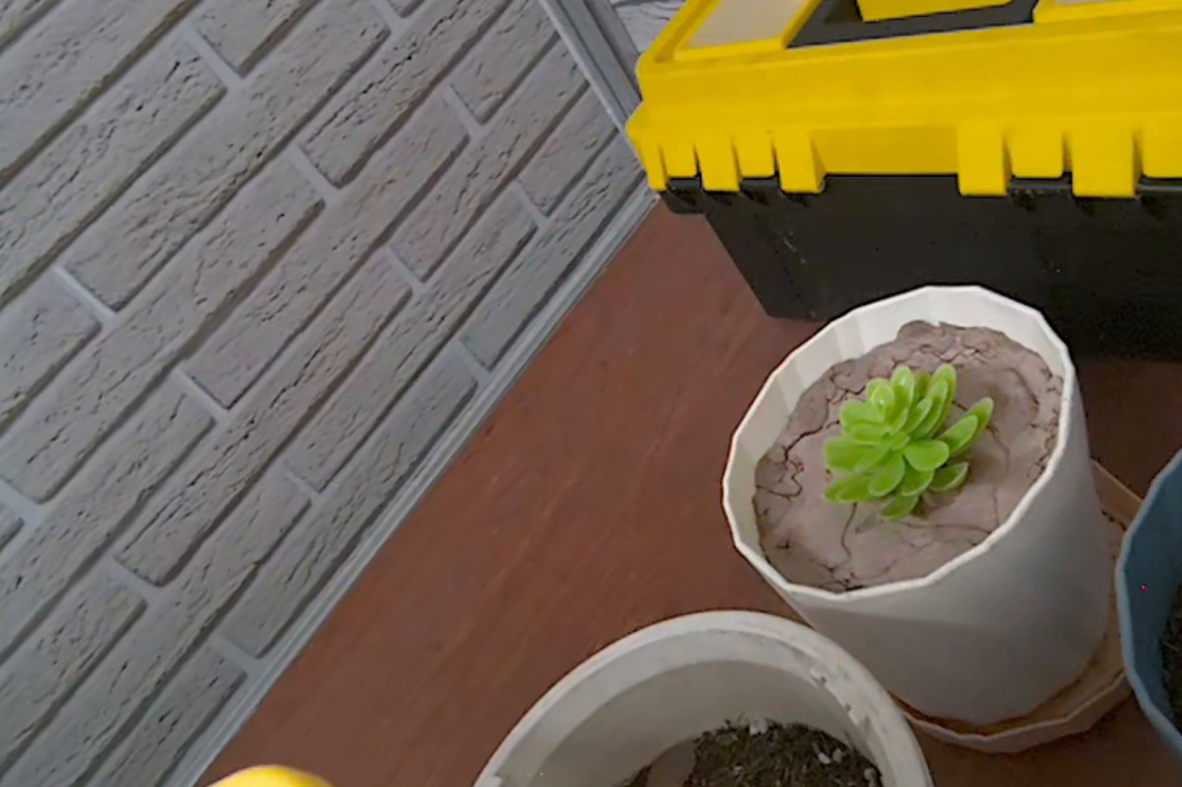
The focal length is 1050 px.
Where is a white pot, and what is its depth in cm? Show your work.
Position in the image: (969, 636)
Opposite edges: (738, 548), (1092, 480)
Apparent size = √((1092 - 738)² + (548 - 480)²) = 360 px
Actual size ≈ 13.3 cm
Distance = focal length · actual size / apparent size = 1050 · 13.3 / 360 = 38.8 cm
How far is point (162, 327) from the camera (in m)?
0.700
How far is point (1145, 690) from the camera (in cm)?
28.4
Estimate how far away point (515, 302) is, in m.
0.896
